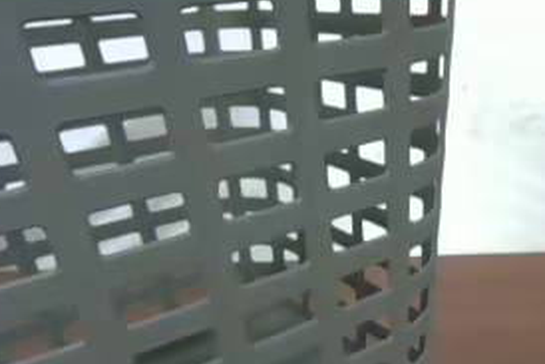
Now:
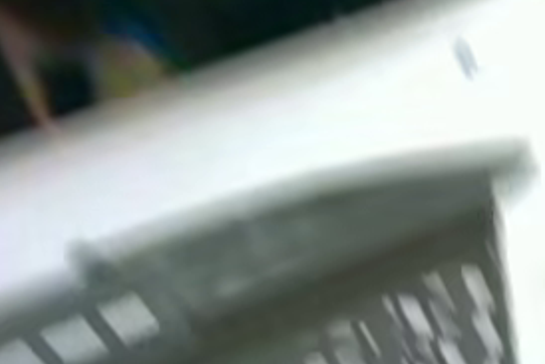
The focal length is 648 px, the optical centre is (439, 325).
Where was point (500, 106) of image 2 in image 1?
out of view
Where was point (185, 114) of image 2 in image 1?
out of view
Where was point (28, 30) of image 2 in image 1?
out of view
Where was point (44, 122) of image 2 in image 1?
out of view
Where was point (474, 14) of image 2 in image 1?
out of view
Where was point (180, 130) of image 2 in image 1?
out of view
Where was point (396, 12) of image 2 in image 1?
out of view
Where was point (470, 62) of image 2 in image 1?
out of view
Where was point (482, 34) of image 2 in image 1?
out of view
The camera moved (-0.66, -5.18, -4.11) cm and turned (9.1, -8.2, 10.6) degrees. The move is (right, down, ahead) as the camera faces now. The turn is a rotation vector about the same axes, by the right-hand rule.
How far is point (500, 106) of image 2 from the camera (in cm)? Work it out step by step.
Match in image 1: out of view, so can't triangulate
Estimated depth ≈ 57.4 cm
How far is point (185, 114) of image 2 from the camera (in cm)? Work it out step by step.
Match in image 1: out of view, so can't triangulate
Estimated depth ≈ 60.1 cm
